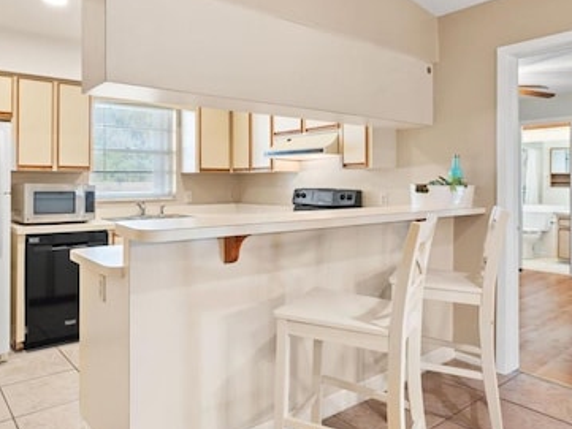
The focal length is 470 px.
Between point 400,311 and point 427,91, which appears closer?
point 400,311

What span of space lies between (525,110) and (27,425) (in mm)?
6918

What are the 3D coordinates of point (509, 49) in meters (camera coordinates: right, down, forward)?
(1.42, -1.07, 3.07)

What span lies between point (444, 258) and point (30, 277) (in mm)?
3016

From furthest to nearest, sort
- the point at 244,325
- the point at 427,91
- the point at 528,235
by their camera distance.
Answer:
the point at 528,235 → the point at 427,91 → the point at 244,325

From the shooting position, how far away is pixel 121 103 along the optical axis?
447 centimetres

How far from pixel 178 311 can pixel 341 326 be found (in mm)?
660

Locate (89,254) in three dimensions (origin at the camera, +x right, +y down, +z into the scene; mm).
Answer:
(-907, 180, 2081)

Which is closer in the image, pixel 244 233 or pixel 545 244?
pixel 244 233

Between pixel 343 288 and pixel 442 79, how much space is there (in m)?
1.76

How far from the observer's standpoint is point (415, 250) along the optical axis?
169 centimetres

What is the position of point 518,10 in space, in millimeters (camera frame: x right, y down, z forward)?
(1463, -1305, 3028)

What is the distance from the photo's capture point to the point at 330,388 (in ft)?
8.52

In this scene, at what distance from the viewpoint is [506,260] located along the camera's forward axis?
3210 mm

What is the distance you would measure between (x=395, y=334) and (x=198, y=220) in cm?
88

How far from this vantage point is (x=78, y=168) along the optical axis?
381 cm

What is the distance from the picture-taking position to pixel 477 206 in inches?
129

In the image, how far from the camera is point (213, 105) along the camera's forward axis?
2275 mm

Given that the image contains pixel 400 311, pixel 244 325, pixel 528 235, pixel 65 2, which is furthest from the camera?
pixel 528 235

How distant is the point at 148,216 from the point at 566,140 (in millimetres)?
7930

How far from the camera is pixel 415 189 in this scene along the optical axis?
3.29 metres

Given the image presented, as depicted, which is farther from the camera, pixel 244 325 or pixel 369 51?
pixel 369 51

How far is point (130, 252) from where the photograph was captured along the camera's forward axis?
1758 millimetres
